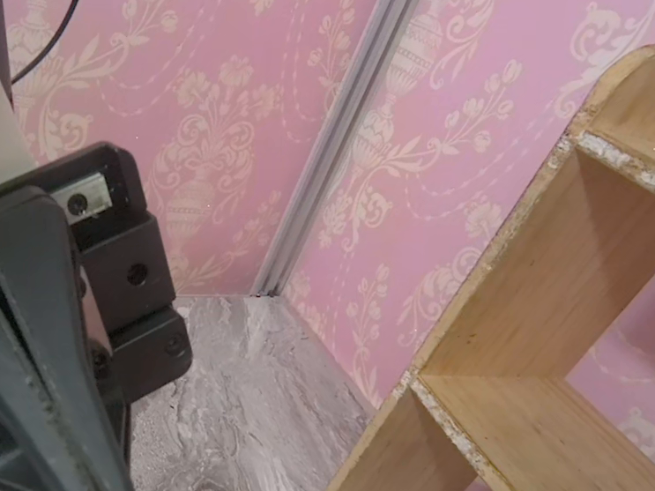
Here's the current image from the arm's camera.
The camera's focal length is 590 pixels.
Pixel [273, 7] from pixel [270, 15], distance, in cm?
0.9
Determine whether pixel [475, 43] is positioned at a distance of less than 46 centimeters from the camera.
no
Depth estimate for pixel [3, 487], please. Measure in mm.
131
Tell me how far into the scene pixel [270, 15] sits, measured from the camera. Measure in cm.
83.4
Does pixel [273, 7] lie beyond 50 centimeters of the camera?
yes
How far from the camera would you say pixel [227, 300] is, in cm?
95.7
